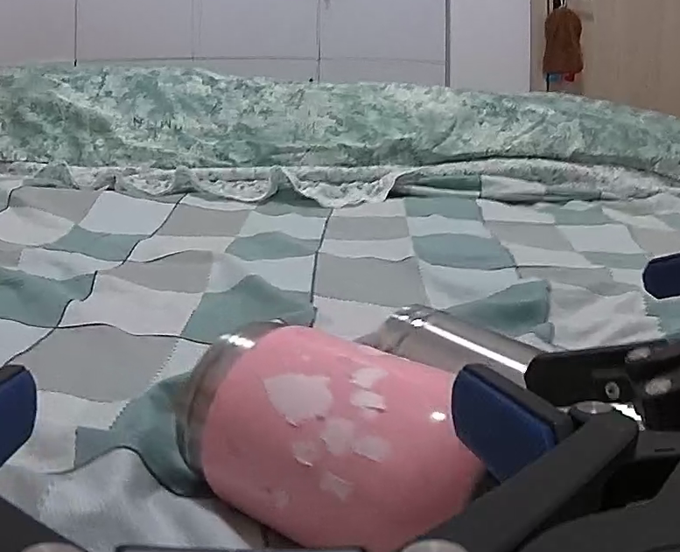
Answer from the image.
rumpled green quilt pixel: <293, 129>
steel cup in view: 1.
